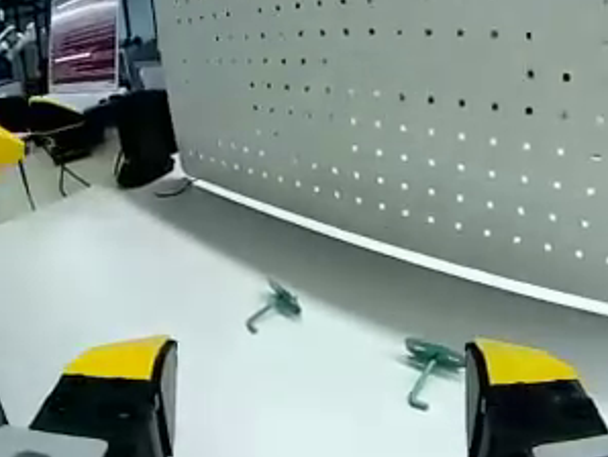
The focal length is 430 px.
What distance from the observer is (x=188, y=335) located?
13.18 inches

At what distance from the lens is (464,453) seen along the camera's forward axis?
214mm

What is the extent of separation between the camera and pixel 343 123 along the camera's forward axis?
1.226ft

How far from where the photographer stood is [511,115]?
268 mm

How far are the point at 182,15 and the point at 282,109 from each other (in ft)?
0.630

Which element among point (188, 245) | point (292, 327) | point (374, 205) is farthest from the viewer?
point (188, 245)

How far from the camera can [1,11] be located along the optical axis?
144.98 inches

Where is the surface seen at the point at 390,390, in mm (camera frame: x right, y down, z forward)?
(55, 109, 268)

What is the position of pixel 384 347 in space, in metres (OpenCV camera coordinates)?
(0.057, 0.089, 0.305)

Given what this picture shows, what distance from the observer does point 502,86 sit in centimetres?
26.2

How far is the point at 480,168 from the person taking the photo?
30.4 centimetres

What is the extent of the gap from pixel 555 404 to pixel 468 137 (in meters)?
0.261

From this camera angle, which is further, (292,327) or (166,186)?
(166,186)

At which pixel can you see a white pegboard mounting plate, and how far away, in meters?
(553, 31), 0.219 meters

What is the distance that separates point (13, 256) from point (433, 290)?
488 mm

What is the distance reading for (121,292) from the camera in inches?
15.41

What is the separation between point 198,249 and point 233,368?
0.181 metres

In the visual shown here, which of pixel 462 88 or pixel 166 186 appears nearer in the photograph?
pixel 462 88
